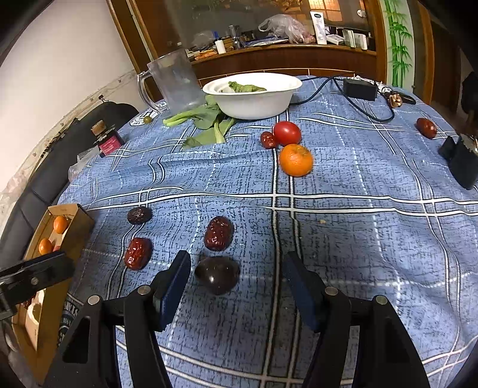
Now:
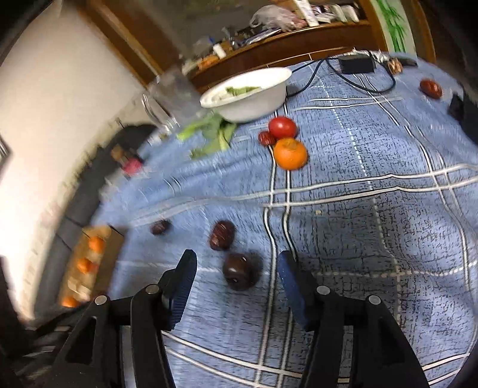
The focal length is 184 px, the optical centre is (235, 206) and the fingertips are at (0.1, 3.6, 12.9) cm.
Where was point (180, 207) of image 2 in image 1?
[165, 195]
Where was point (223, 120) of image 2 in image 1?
[220, 113]
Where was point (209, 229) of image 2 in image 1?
[201, 225]
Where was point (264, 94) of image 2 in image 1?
[269, 97]
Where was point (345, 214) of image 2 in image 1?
[348, 226]
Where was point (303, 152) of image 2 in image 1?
[311, 161]
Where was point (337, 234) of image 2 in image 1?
[346, 244]
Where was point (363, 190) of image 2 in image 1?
[365, 206]
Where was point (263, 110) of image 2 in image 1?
[265, 112]
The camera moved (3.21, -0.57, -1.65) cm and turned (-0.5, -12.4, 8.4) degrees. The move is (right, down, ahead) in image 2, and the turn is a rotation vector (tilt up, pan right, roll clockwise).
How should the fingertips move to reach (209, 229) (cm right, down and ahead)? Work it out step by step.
Match in image 1: (201, 225)
Lens distortion: small
With the camera's turn undone = (201, 225) rotated by (0.5, 12.4, -8.4) degrees = (244, 225)
Shift in x = 244 - 209 = 35 px
Pixels from centre = 244 - 235 = 9 px
Depth = (focal length * move right - pixels from centre * move ahead) / shift = (184 * 3.21 - 9 * (-1.65)) / 35 = (590.64 - (-14.85)) / 35 = 605.49 / 35 = 17.3 cm
Right of the camera = (x - centre x) * depth / focal length = (209 - 235) * 17.3 / 184 = -2.4 cm
Down from the camera = (y - centre y) * depth / focal length = (229 - 206) * 17.3 / 184 = 2.2 cm
Offset = (right, down, depth) - fingertips = (-2.4, 2.2, 17.3) - (0.1, 3.6, 12.9) = (-2.5, -1.4, 4.4) cm
Would the fingertips close on that exact spot? no
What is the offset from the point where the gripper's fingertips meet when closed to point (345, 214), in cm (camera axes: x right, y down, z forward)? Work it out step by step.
Match in image 1: (348, 226)
Lens distortion: too large to triangulate
Depth by eye ≈ 11.7 cm
Right of the camera ≈ 8.0 cm
Down from the camera ≈ 0.6 cm
Offset = (right, down, depth) - fingertips = (8.0, 0.6, 11.7) - (0.1, 3.6, 12.9) = (7.9, -3.0, -1.2) cm
Would the fingertips close on that exact spot? no
